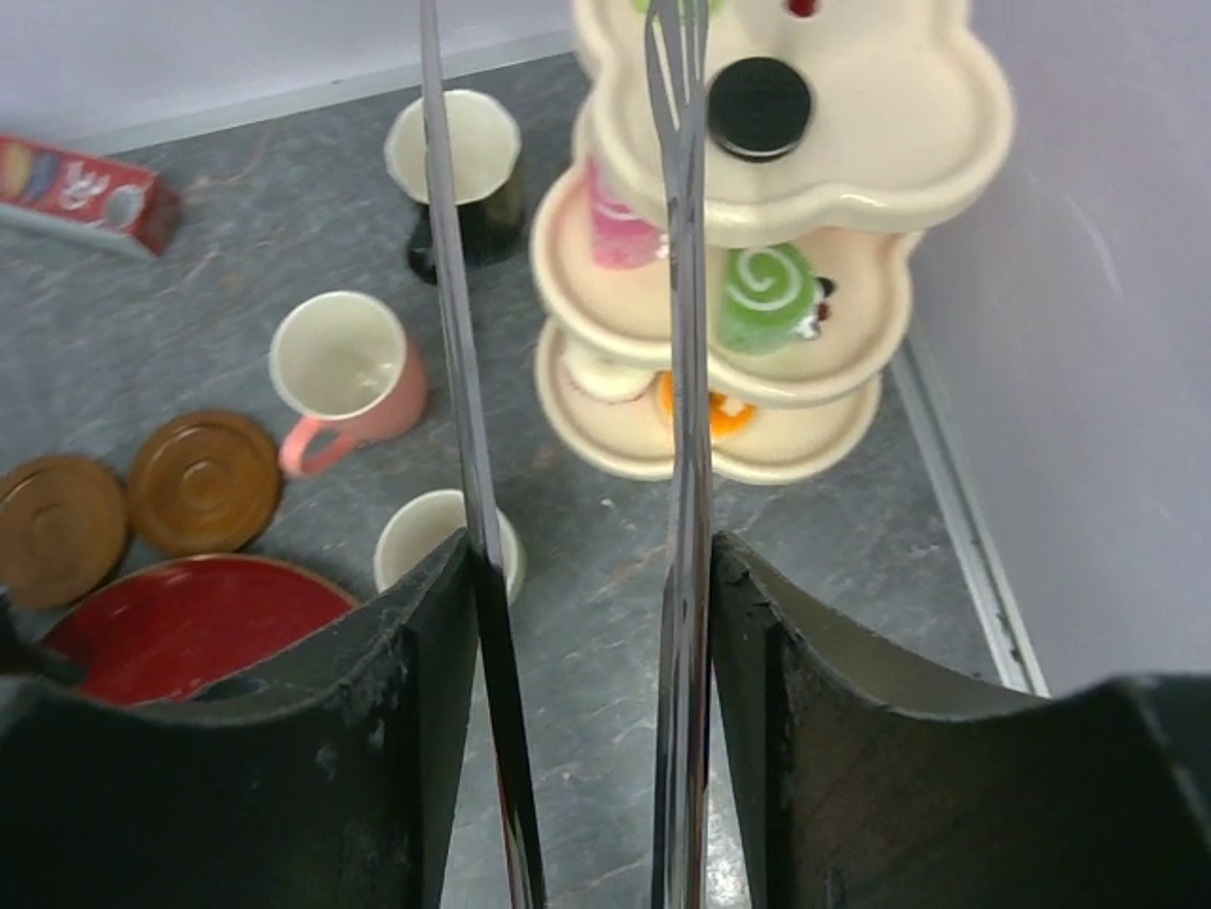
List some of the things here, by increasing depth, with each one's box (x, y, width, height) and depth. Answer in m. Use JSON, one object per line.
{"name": "black round disc", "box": [708, 57, 104, 106], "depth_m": 0.309}
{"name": "white tiered tray", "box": [573, 0, 441, 248], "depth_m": 0.317}
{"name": "pink mug", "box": [588, 159, 78, 110], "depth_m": 0.402}
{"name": "white tiered tray", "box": [532, 165, 388, 242], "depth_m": 0.415}
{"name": "black and white mug", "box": [384, 89, 140, 195], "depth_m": 0.489}
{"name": "red plate", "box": [45, 555, 311, 151], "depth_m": 0.511}
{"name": "orange toy", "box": [657, 371, 100, 68], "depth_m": 0.511}
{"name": "pink mug", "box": [269, 292, 159, 185], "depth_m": 0.518}
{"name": "brown wooden coaster", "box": [0, 456, 129, 154], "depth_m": 0.525}
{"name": "brown wooden coaster", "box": [129, 411, 153, 144], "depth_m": 0.531}
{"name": "white tiered tray", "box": [535, 320, 347, 165], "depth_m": 0.537}
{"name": "red box", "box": [0, 134, 182, 124], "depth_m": 0.546}

